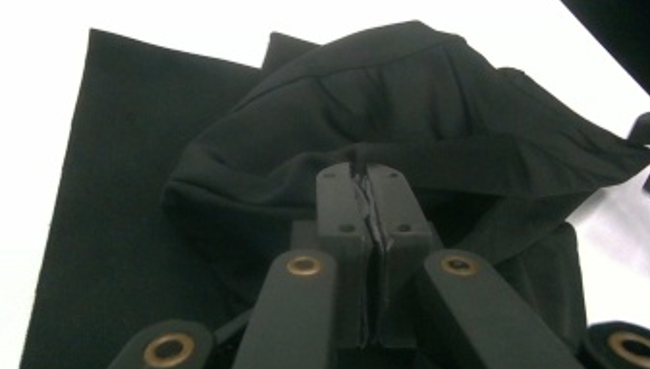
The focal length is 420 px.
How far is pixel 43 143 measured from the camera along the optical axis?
150mm

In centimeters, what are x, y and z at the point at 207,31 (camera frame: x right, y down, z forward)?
(-6.1, -7.9, 21.4)

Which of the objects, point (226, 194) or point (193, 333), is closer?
point (193, 333)

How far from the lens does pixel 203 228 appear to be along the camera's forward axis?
151 mm

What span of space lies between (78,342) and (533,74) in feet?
1.23

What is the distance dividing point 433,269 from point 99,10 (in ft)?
0.64

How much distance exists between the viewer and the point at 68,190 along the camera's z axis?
0.482 ft

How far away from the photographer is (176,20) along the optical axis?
208 millimetres

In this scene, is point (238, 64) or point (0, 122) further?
point (238, 64)

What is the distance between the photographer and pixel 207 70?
0.657 ft

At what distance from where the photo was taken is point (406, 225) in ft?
0.27

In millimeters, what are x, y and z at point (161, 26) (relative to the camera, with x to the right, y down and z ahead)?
(-81, -78, 202)

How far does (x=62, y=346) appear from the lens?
0.13 meters

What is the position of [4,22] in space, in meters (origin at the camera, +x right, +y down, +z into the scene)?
(-0.131, -0.066, 0.166)

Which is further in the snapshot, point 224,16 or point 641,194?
point 641,194

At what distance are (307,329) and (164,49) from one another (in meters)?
0.18

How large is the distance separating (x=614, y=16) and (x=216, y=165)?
561 mm

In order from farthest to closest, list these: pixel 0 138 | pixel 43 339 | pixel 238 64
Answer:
pixel 238 64, pixel 0 138, pixel 43 339

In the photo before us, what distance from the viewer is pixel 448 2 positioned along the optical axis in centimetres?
35.6

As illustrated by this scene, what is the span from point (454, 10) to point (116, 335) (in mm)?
343

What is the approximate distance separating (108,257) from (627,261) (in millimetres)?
313

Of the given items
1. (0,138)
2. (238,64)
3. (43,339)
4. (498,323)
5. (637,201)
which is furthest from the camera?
(637,201)

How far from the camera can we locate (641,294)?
274mm
